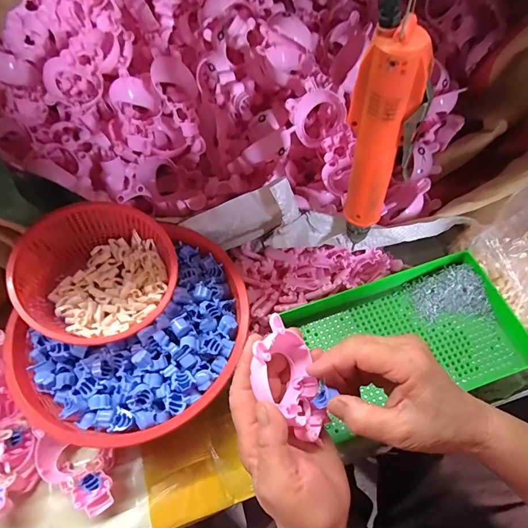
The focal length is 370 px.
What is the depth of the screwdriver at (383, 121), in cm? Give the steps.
Edges: (414, 14), (350, 240)
Actual span across the view: about 18.4 cm
Apparent span = sqrt((414 - 350)^2 + (240 - 14)^2) = 235 px
Distance from the camera = focal length * actual span / apparent span = 370 * 18.4 / 235 = 29.0 cm
